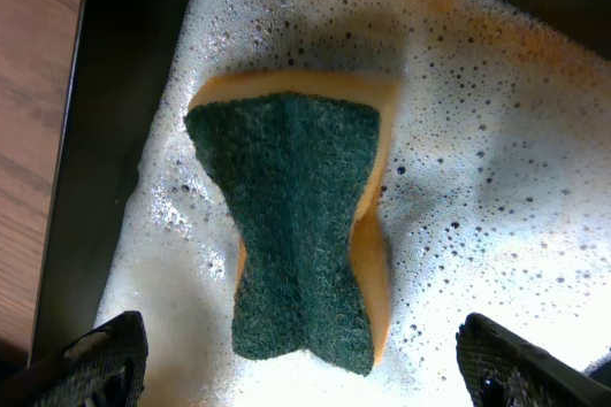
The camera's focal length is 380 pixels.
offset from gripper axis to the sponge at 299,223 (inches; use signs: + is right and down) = 0, -1
